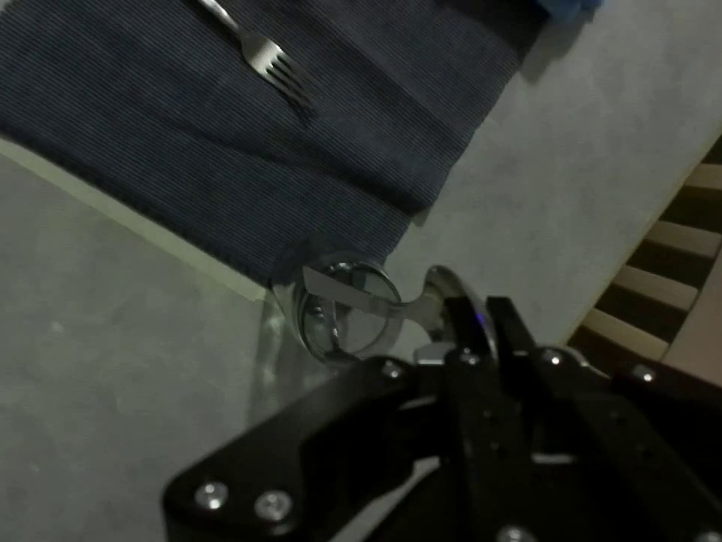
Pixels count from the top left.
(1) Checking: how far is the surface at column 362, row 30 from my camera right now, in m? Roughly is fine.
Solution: About 0.44 m
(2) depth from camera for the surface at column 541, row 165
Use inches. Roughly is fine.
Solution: About 20 in
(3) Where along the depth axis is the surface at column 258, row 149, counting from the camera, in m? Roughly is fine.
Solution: About 0.44 m
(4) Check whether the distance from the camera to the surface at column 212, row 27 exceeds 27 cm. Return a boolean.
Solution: True
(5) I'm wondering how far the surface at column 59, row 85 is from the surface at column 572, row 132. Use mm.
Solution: About 426 mm
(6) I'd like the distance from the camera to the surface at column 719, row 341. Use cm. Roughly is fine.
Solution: About 49 cm
